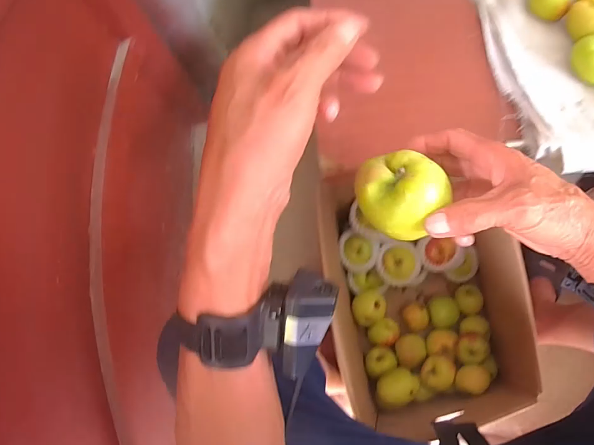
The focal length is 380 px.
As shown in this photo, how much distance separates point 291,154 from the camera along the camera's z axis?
0.651 ft

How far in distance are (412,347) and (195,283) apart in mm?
561

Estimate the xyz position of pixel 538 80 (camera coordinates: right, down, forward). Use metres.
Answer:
(0.265, -0.183, 0.366)

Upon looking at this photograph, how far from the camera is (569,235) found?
0.696ft

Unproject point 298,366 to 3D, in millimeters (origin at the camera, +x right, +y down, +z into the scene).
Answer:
(-3, 95, 247)

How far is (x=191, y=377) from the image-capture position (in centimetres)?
21.8

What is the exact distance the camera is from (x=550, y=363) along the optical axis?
0.617m

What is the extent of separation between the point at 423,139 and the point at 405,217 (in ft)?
0.235

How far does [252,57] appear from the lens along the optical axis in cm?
20.1

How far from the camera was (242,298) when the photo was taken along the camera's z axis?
21.3cm

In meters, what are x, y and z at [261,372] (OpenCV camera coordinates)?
(-0.029, 0.097, 0.244)

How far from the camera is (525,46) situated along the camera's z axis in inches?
14.91

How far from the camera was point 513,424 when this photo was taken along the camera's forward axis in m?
0.605

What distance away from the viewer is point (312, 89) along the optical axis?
0.191m
